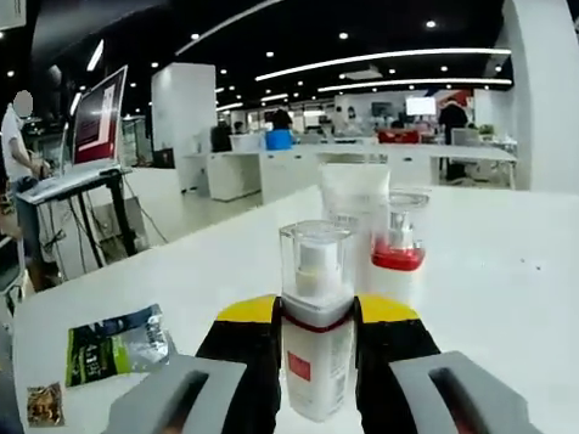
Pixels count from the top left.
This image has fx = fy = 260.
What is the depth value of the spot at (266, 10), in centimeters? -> Around 276.1 cm
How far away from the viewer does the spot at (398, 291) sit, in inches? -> Around 6.7 in
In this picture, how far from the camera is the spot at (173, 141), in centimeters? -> Around 417.9 cm
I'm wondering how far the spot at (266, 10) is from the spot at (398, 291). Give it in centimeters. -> Around 394.1 cm
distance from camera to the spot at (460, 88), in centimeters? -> Around 401.7 cm
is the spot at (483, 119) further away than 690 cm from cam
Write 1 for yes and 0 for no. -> 0
